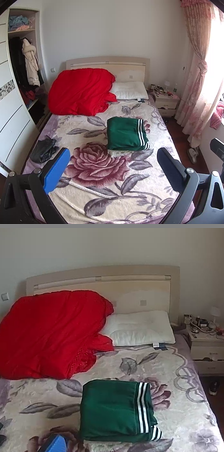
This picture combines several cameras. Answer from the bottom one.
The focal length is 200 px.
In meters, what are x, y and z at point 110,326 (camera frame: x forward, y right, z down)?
(1.649, -0.017, -0.106)

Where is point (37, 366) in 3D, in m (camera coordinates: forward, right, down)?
(1.319, -0.523, 0.160)

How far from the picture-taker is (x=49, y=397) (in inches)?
48.98

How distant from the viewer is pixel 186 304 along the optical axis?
184.7 cm

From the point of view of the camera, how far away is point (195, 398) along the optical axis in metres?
1.128

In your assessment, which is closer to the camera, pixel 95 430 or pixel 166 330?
pixel 95 430

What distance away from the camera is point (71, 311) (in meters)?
1.487

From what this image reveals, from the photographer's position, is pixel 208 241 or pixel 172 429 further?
pixel 208 241

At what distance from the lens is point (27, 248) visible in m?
1.564

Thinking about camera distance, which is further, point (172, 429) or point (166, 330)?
point (166, 330)

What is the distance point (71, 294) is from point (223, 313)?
5.028 feet

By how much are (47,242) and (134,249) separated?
2.504 feet

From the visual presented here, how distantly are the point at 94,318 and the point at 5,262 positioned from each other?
108.0 centimetres

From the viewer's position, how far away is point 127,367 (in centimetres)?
142.7

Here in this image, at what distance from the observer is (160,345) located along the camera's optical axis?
161.6 cm

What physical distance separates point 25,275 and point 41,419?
4.213 ft

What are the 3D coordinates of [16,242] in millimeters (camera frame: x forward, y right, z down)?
(1523, -905, -915)

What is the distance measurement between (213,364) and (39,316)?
164.6 cm

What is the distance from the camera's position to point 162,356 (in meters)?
1.527

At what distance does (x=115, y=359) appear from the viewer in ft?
5.000

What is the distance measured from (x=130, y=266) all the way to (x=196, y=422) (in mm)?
1351
